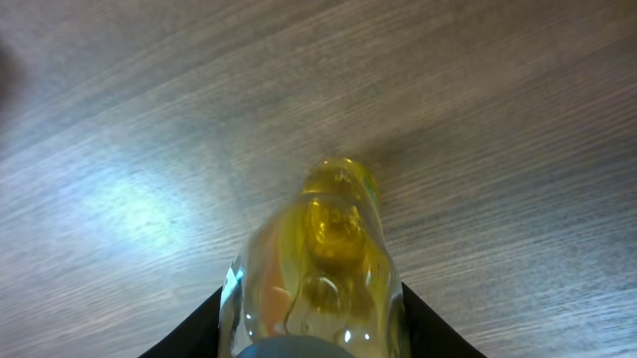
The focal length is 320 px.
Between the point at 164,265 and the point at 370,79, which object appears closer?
the point at 370,79

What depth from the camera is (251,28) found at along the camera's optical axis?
20.8 cm

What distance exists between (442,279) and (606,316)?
0.095 m

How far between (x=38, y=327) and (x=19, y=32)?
228 mm

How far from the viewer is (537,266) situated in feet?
0.636

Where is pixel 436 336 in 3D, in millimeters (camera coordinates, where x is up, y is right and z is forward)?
(-31, 24, 62)

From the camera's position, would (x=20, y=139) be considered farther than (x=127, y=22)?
Yes

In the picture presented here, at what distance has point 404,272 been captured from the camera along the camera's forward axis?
0.677 feet

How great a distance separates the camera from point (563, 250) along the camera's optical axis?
0.191m

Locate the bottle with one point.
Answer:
(318, 260)

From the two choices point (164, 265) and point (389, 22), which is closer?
point (389, 22)

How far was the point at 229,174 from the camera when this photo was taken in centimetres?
21.9

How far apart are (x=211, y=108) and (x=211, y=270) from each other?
113 millimetres

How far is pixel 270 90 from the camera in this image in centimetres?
21.0

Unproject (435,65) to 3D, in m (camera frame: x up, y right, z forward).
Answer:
(0.068, 0.072, 0.193)

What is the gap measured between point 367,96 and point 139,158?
16.4 centimetres

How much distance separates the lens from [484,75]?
189mm

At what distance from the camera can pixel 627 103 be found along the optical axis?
0.179 meters
